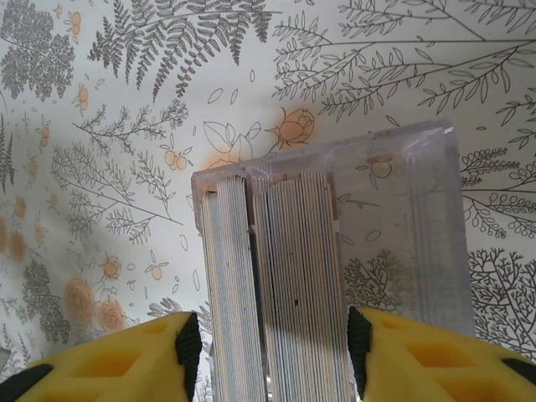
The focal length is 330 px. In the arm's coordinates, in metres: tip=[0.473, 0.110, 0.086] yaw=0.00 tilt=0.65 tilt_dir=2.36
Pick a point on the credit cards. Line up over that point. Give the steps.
Credit cards: pixel (293, 276)
Going straight down, the gripper lands at: (291, 313)
Offset right in the image ~ 0.001 m
Offset up in the image ~ 0.011 m
Image right, in the arm's axes = (cos(yaw), sin(yaw)) = (cos(0.00), sin(0.00)) = (1.000, 0.000)
Image up, in the arm's axes = (-sin(yaw), cos(yaw)) = (0.000, 1.000)
Move = offset right * image right + offset up * image up = 0.001 * (1.000, 0.000) + 0.011 * (0.000, 1.000) = (0.001, 0.011) m
Target = tip + move = (0.473, 0.110) + (0.001, 0.011) = (0.474, 0.121) m
Distance to move = sqrt(0.001**2 + 0.011**2) = 0.011 m
Lined up before the move (within 0.02 m)? 0.011 < 0.02, so yes
